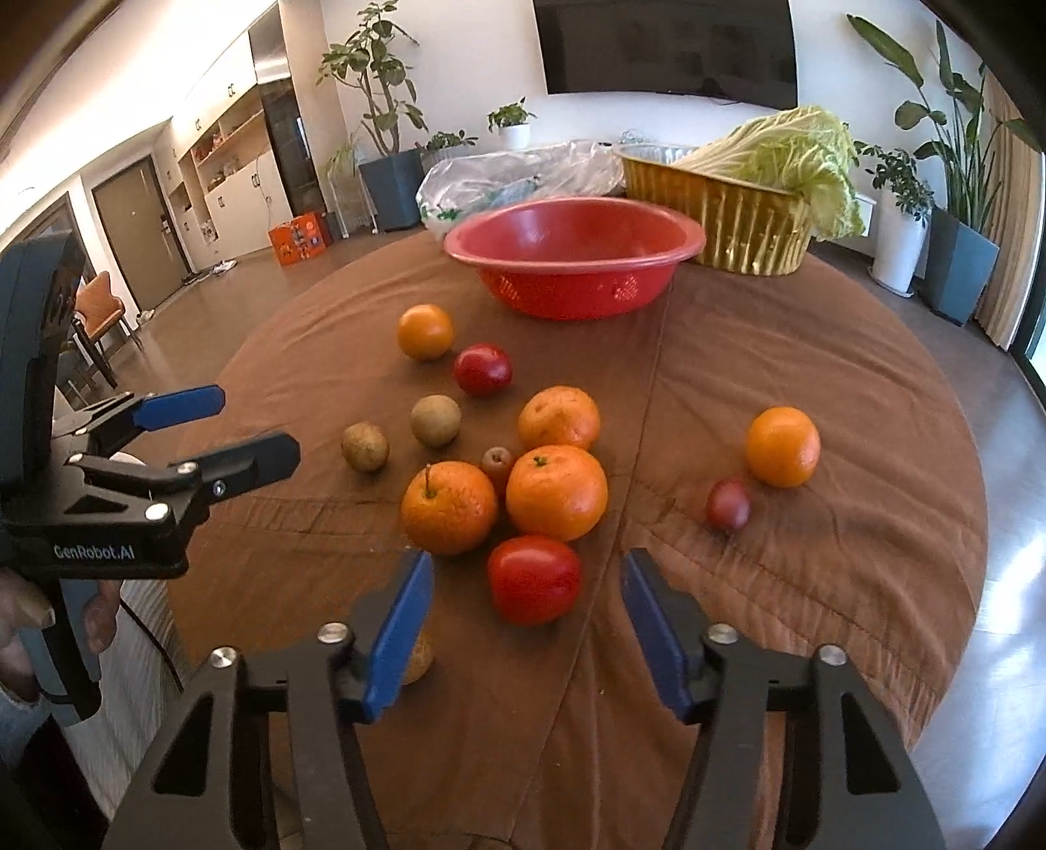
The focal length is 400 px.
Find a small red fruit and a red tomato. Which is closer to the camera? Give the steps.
Small red fruit: at (481, 367), depth: about 20.8 cm
Red tomato: at (535, 573), depth: about 12.2 cm
Depths: 12.2 < 20.8
Closer: red tomato
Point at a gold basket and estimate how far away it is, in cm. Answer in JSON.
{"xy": [757, 228], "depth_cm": 27.0}
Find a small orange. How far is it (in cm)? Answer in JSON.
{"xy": [782, 450], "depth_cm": 14.3}
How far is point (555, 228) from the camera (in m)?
0.33
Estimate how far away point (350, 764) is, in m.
0.04
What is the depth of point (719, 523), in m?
0.14
